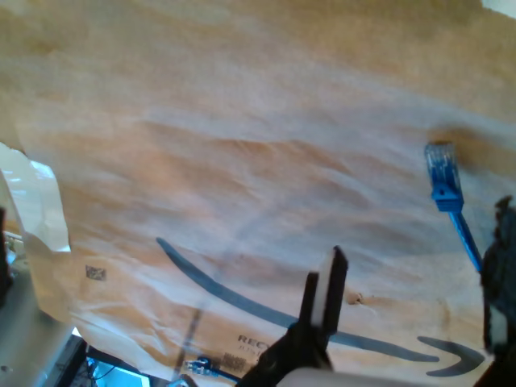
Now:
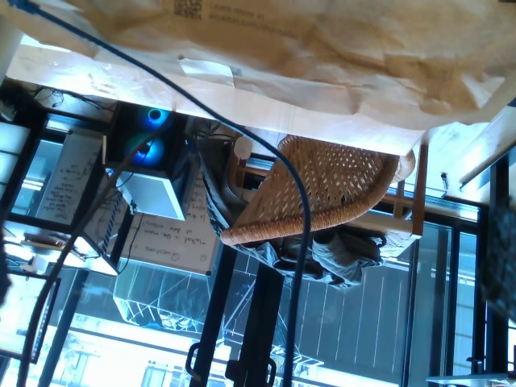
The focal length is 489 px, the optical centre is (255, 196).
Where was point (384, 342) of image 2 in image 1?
out of view
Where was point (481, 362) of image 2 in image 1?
out of view
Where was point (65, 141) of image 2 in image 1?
hidden
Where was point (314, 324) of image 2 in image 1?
out of view
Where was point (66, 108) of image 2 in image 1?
hidden
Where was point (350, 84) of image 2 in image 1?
out of view
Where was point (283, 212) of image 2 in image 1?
out of view
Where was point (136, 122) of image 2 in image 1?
hidden
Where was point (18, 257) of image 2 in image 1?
out of view
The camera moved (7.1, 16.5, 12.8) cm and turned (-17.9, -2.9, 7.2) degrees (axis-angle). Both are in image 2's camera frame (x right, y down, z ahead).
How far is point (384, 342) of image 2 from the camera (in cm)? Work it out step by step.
In image 1: out of view, so can't triangulate
Depth ≈ 314.0 cm
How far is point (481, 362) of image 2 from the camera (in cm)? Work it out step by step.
In image 1: out of view, so can't triangulate
Depth ≈ 203.7 cm
